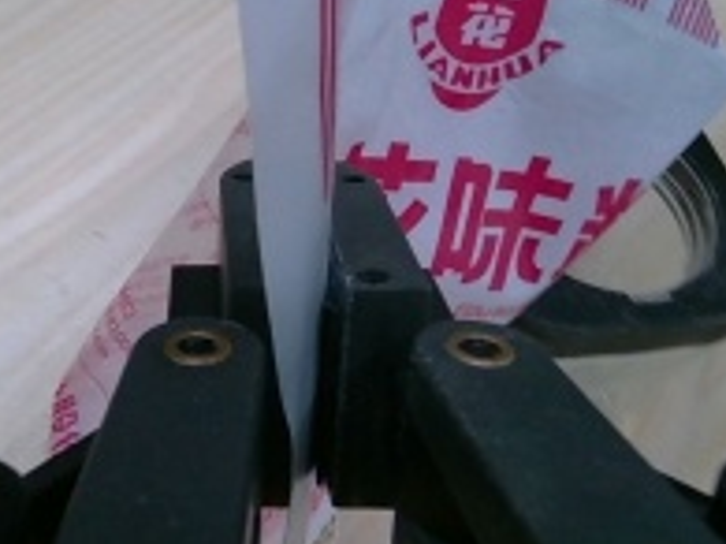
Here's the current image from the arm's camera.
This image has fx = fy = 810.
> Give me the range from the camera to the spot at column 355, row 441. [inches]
roughly 3 in
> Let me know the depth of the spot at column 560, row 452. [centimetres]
roughly 6 cm
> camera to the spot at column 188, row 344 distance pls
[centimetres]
roughly 7 cm
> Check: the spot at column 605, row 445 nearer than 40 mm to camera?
nope
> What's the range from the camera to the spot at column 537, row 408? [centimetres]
roughly 7 cm
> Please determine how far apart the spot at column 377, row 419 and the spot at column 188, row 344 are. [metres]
roughly 0.02 m
